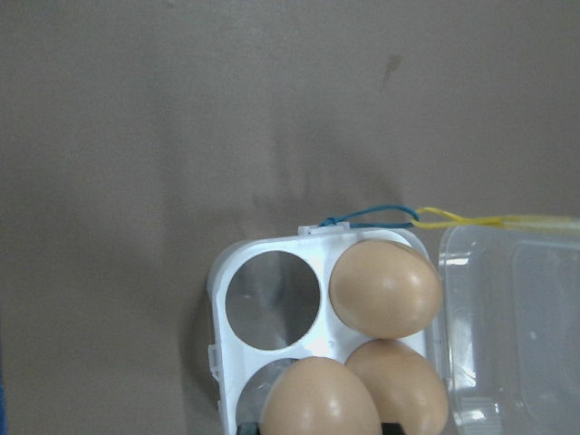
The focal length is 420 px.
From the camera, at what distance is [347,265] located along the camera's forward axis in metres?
0.179

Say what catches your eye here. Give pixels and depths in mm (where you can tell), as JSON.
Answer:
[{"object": "hinged clear lid", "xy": [508, 318]}, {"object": "smooth tan-brown egg", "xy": [322, 400], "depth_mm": 141}]

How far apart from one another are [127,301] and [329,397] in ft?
0.329

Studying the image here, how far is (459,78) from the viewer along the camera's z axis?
245 mm

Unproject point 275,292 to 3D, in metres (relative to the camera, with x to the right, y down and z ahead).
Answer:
(-0.007, 0.035, 0.207)

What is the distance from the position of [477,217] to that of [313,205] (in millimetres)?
102

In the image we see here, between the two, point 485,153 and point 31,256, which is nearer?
point 31,256

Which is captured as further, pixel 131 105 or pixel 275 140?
pixel 275 140

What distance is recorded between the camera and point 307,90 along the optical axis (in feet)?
0.705

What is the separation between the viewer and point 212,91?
20.0 centimetres

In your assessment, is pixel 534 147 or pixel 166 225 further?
pixel 534 147

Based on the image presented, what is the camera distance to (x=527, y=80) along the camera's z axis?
10.28 inches

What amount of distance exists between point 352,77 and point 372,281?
11.4 cm

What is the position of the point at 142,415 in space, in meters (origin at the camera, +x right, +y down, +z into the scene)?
(-0.067, 0.088, 0.190)

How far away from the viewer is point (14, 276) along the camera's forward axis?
0.174 meters

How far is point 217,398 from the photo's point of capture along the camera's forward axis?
0.200 metres

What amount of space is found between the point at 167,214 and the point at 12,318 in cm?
7.6

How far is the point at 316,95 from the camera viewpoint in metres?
0.217
